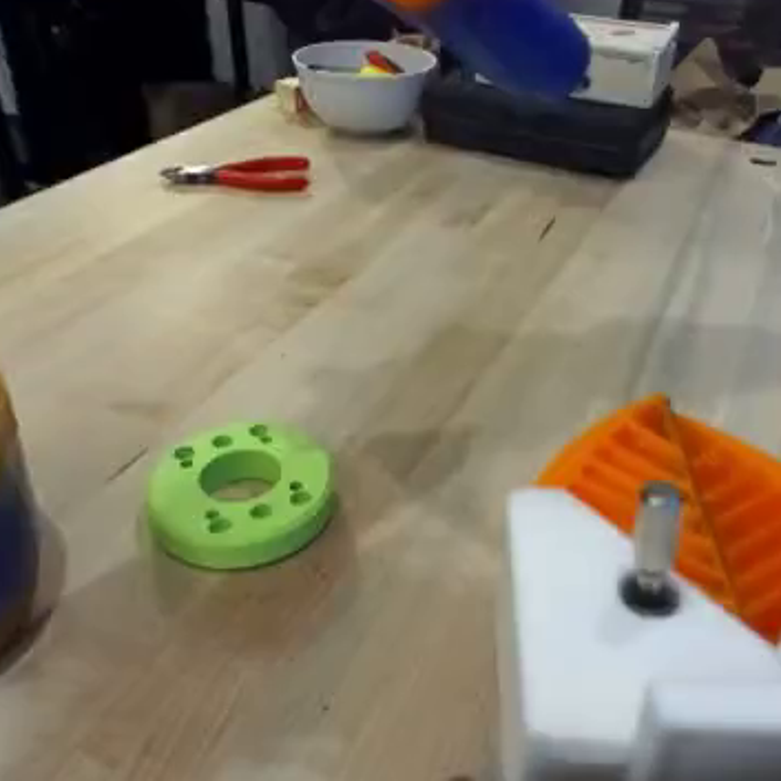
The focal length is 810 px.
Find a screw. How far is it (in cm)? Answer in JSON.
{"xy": [655, 545], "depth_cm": 11.2}
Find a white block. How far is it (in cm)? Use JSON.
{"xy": [740, 647], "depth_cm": 10.4}
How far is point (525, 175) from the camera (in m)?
0.792
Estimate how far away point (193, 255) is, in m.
0.620
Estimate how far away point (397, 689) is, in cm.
32.0
